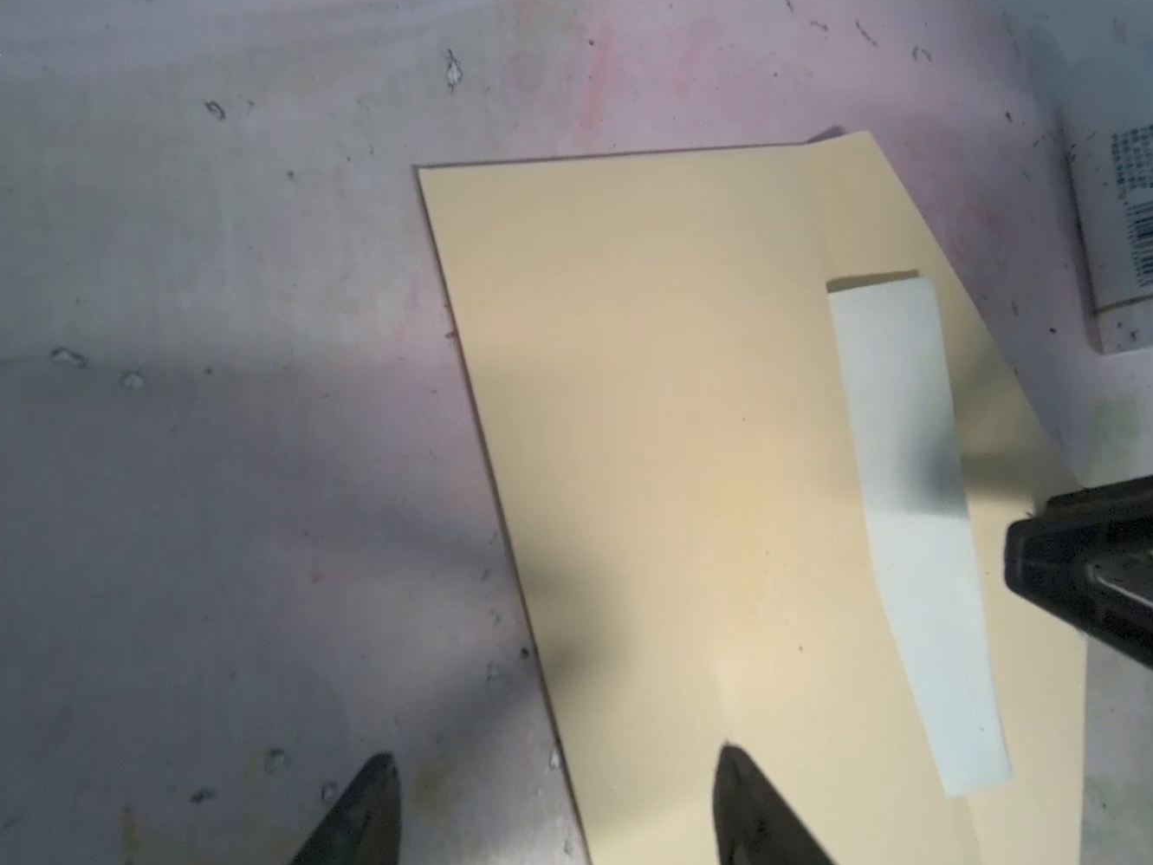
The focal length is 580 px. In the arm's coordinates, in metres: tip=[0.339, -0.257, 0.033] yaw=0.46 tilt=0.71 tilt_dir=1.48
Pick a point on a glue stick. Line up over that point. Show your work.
Glue stick: at (1135, 230)
Where the gripper would land: (498, 730)
Error right in the picture ~ 0.216 m
Error up in the picture ~ 0.126 m
Picture right, in the arm's axes = (cos(yaw), sin(yaw)) = (cos(0.46), sin(0.46)) = (0.896, 0.444)
Picture up, in the arm's axes = (-sin(yaw), cos(yaw)) = (-0.444, 0.896)
Move = error right * picture right + error up * picture up = 0.216 * (0.896, 0.444) + 0.126 * (-0.444, 0.896) = (0.138, 0.209) m
New position = tip + move = (0.339, -0.257) + (0.138, 0.209) = (0.477, -0.048) m
Distance to move = sqrt(0.138**2 + 0.209**2) = 0.250 m
Lined up to begin with (within 0.02 m)? 0.250 >= 0.02, so no
